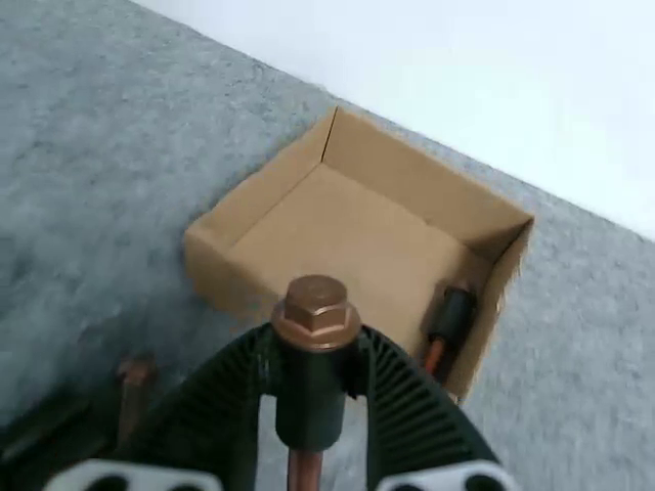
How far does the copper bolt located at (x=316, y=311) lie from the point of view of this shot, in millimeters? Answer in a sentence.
The copper bolt located at (x=316, y=311) appears at a camera distance of 104 millimeters.

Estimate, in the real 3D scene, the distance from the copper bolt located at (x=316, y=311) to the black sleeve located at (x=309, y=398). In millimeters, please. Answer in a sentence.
From the copper bolt located at (x=316, y=311) to the black sleeve located at (x=309, y=398) it is 24 millimeters.

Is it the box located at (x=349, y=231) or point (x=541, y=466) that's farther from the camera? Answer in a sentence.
For the box located at (x=349, y=231) versus point (x=541, y=466), the deeper object is the box located at (x=349, y=231).

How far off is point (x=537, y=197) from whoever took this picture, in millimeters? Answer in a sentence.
Seen from the camera, point (x=537, y=197) lies at a depth of 388 millimeters.

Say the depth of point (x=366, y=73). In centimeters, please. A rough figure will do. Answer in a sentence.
In this image, the depth of point (x=366, y=73) is roughly 39 centimeters.

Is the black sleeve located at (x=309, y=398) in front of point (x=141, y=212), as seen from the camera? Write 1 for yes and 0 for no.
1

